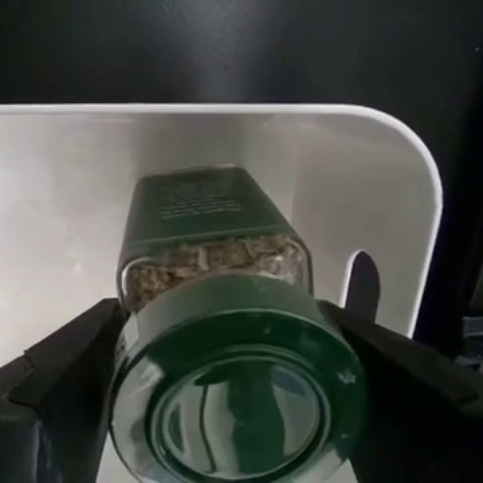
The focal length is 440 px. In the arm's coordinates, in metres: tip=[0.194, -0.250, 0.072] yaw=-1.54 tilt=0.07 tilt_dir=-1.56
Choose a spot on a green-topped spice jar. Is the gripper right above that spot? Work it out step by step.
Green-topped spice jar: at (220, 362)
Spot straight below the gripper: (221, 318)
Gap right in the image ≈ -0.007 m
Gap up in the image ≈ 0.014 m (as if seen from straight overhead; perspective puts the point's pixel below the landing spot)
Image right, in the arm's axes = (cos(yaw), sin(yaw)) = (cos(-1.54), sin(-1.54)) = (0.031, -1.000)
Image up, in the arm's axes = (-sin(yaw), cos(yaw)) = (1.000, 0.031)
Move = gap right * image right + gap up * image up = -0.007 * (0.031, -1.000) + 0.014 * (1.000, 0.031) = (0.014, 0.007) m
Target = tip + move = (0.194, -0.250) + (0.014, 0.007) = (0.208, -0.243) m
Distance to move = sqrt(0.014^2 + 0.007^2) = 0.016 m
Lined up (within 0.02 m)? 0.016 < 0.02, so yes
